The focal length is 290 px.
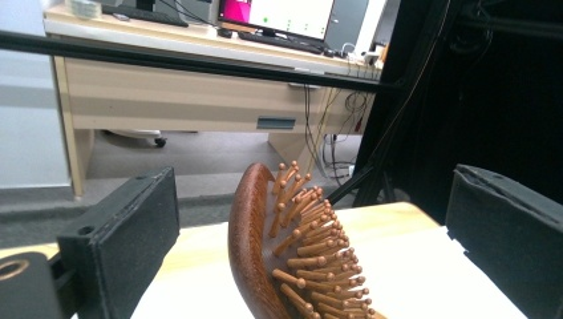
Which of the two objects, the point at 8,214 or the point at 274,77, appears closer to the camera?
the point at 274,77

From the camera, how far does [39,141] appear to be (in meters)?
1.09

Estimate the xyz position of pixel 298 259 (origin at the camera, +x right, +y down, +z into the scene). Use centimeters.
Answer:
(0.6, 3.7, 10.7)

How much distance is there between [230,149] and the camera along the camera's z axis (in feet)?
6.31

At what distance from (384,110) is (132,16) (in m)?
1.18

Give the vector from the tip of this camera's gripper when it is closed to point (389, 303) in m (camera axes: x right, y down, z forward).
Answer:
(0.118, 0.164, 0.227)

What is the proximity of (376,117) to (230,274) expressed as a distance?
118.9 cm

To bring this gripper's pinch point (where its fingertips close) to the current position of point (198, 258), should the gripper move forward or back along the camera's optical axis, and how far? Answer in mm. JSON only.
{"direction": "forward", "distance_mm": 238}

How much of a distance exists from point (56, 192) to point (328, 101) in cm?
133.6

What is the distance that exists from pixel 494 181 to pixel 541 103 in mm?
1279

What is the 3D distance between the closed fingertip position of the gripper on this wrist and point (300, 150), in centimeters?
162.9

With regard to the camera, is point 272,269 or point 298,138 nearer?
point 272,269

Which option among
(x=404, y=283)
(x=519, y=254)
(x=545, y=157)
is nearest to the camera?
(x=519, y=254)

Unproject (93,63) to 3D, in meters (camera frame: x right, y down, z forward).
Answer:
(-0.694, -0.355, 1.053)

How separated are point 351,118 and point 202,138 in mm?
1001

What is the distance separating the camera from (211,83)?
1.26 metres

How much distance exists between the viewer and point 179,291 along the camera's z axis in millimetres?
299

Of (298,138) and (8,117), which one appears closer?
(8,117)

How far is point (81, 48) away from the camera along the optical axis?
75.5cm

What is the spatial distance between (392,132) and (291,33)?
0.78 metres

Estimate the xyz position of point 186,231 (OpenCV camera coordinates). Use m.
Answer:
(-0.133, 0.101, 0.400)

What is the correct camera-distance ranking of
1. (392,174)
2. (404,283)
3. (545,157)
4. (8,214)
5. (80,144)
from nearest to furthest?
1. (404,283)
2. (545,157)
3. (8,214)
4. (80,144)
5. (392,174)

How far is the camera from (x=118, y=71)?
109.9 centimetres

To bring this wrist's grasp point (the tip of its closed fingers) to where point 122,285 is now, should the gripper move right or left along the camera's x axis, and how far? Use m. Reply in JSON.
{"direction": "left", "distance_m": 0.045}

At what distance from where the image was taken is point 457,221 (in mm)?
89

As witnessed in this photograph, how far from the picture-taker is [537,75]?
1.01m

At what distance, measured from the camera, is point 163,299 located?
288mm
